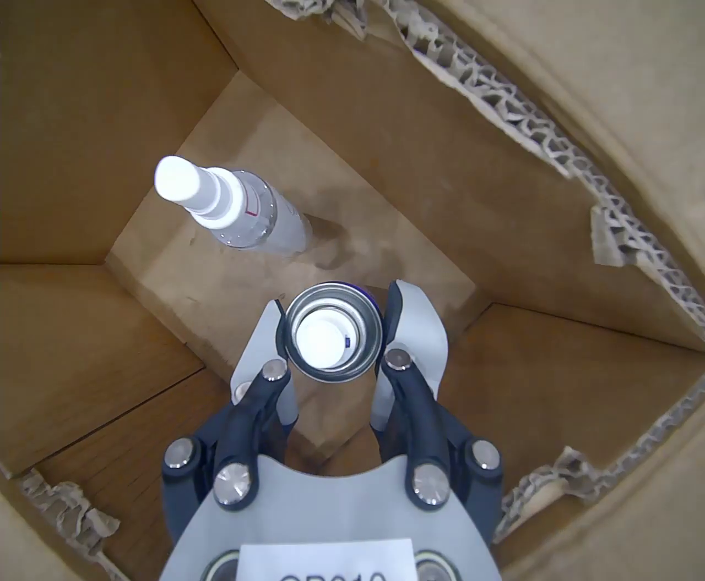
Which is closer to where the photo was taken from, point (79, 469) or point (249, 429)?
Answer: Point (249, 429)
Point (139, 252) further away than the bottle @ (236, 212)? (yes/no)
Answer: Yes
Tell which is farther away: point (227, 128) or point (154, 58).
Answer: Point (227, 128)
what depth is point (147, 262) at
I need it in cm. Roughly is fine.
Answer: 26 cm
how far between point (227, 128) and the bottle @ (236, 212)
I need it in cm. Roughly is fine.
Answer: 17 cm
What is the distance between the camera and point (361, 277), in cm? Roughly is fine.
Answer: 24 cm
How much distance lies between point (361, 277) and point (249, 429), point to point, in cm? Roughly is fine.
Answer: 18 cm
